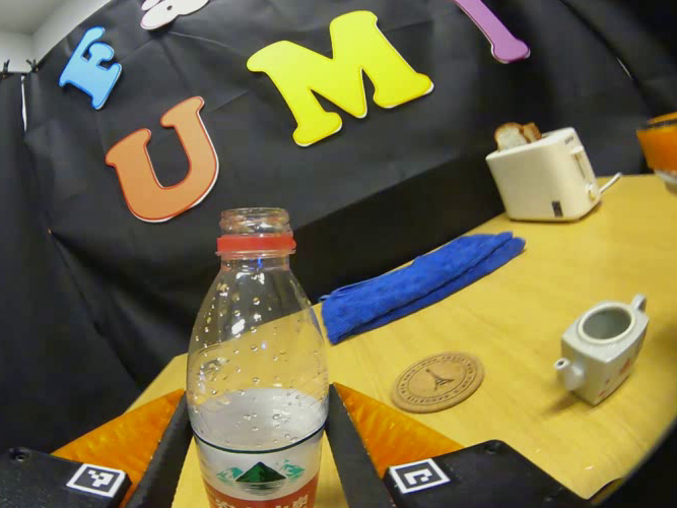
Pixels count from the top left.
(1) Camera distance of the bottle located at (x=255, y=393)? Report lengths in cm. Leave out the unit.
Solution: 9.2
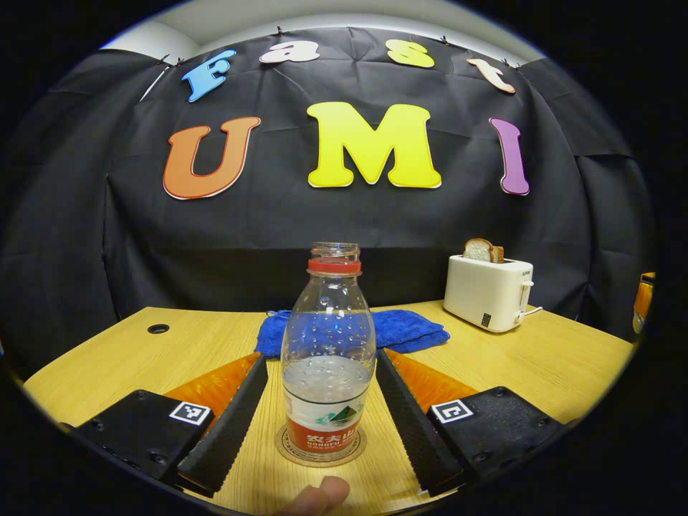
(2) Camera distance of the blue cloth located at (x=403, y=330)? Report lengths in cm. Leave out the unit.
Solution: 34.7
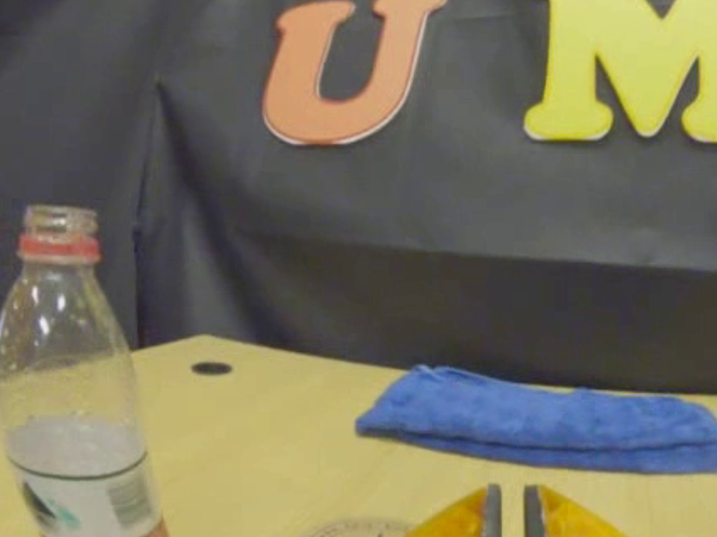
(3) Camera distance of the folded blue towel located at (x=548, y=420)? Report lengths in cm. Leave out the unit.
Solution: 47.1
